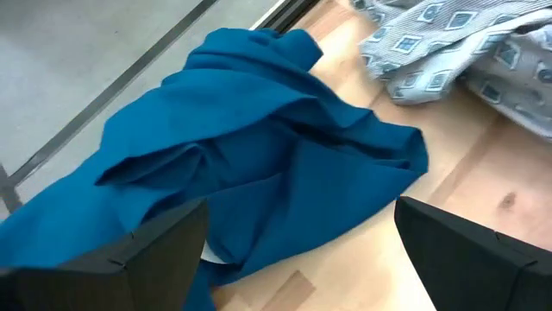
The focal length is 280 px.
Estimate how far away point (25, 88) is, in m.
1.602
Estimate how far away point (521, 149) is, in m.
0.246
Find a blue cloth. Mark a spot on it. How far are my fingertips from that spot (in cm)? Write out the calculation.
Where the fingertips would meet: pixel (304, 207), depth ≈ 11.0 cm
Blue cloth: pixel (259, 147), depth ≈ 23.0 cm
Ahead = object depth − fingertip depth = 23.0 − 11.0 = 12.0 cm
Right of the fingertips ≈ -2.6 cm
Down from the fingertips ≈ -2.8 cm
Total distance = √(ahead² + right² + down²) = √(12.0² + (-2.6)² + (-2.8)²) = 12.6 cm
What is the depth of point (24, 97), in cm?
158.2
